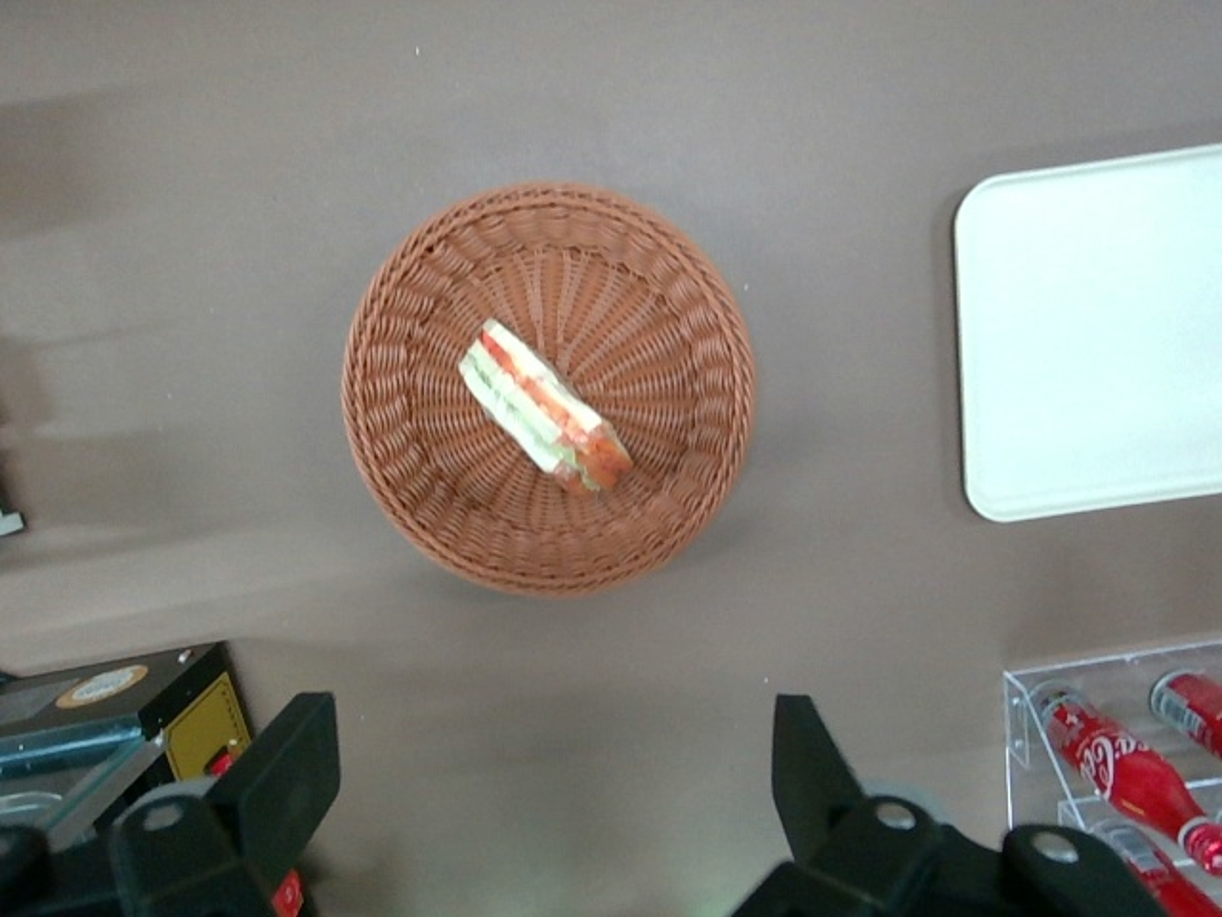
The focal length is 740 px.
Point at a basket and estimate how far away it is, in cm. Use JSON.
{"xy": [413, 449], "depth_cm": 56.9}
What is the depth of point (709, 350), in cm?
54.2
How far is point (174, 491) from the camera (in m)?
0.596
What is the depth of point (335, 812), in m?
0.660
